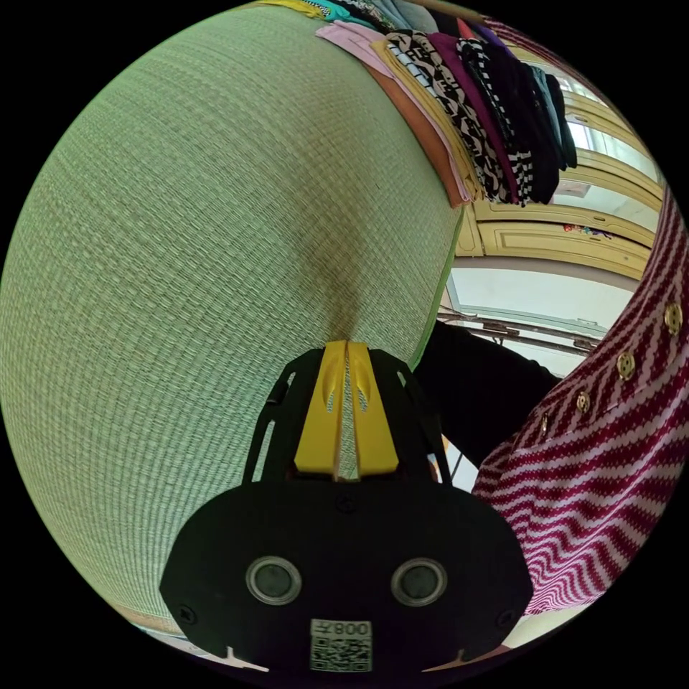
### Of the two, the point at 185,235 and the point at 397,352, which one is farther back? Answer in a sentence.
Between the point at 185,235 and the point at 397,352, the greater distance from the camera belongs to the point at 397,352.

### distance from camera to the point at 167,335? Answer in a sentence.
The estimated depth of the point at 167,335 from the camera is 0.132m.

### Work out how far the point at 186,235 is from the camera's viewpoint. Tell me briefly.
The point at 186,235 lies at roughly 0.124m from the camera.

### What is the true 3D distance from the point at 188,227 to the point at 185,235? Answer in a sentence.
The vector from the point at 188,227 to the point at 185,235 has a length of 0.008m.

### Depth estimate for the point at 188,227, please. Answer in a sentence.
The estimated depth of the point at 188,227 from the camera is 0.122m.

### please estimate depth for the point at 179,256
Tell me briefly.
The point at 179,256 is at a depth of 0.125m.

